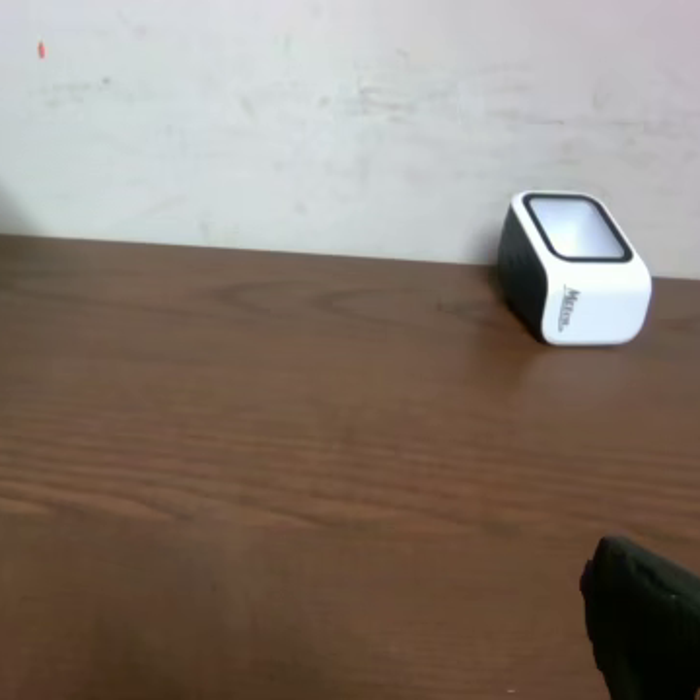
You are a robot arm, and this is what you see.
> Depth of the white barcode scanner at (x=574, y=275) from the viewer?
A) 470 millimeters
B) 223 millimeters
A) 470 millimeters
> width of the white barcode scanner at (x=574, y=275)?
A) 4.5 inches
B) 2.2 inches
A) 4.5 inches
